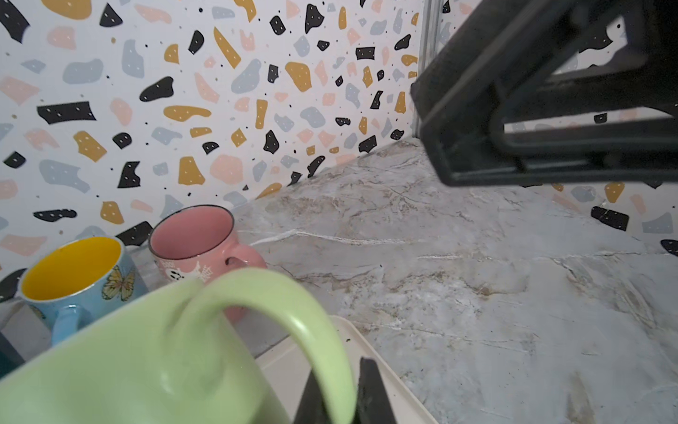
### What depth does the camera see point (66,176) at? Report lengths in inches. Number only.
17.4

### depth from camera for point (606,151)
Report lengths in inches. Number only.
2.3

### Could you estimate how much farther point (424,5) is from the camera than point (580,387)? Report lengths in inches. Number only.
14.2

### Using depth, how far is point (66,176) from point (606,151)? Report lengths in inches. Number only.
22.5

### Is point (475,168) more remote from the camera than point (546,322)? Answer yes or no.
No.

